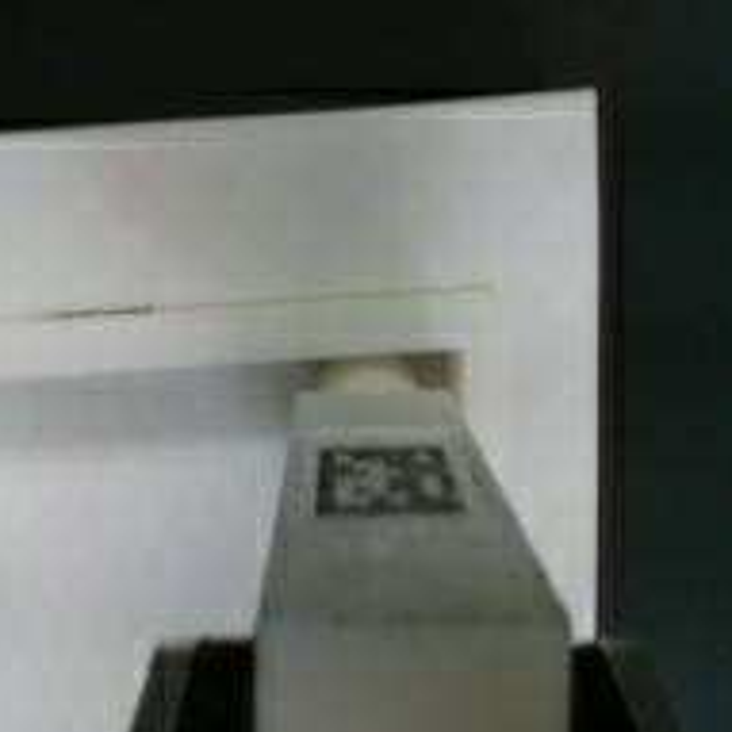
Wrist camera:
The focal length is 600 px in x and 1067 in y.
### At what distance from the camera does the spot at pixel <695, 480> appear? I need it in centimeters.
About 15.2 cm.

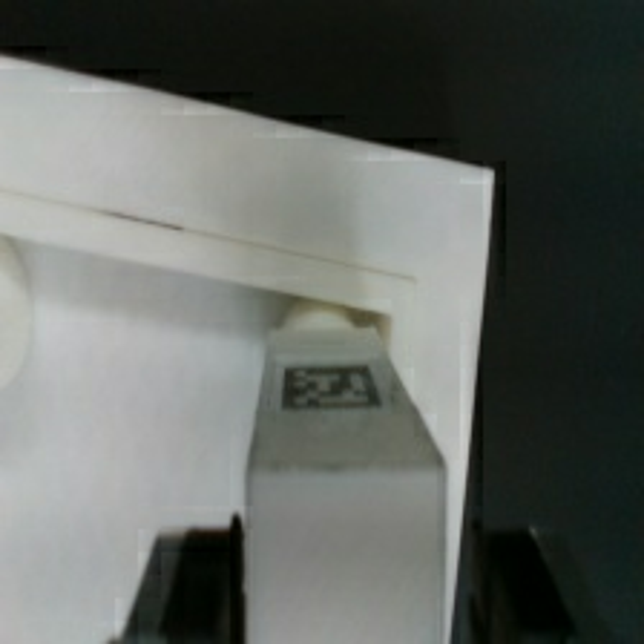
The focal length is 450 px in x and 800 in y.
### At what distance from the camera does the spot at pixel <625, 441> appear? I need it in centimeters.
About 16.9 cm.

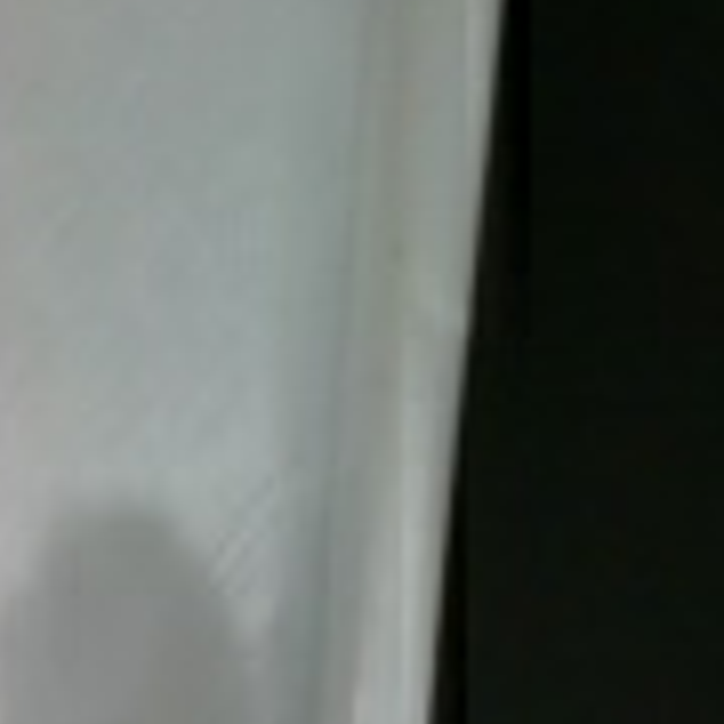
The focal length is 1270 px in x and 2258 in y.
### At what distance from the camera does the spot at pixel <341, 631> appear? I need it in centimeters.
About 14.0 cm.

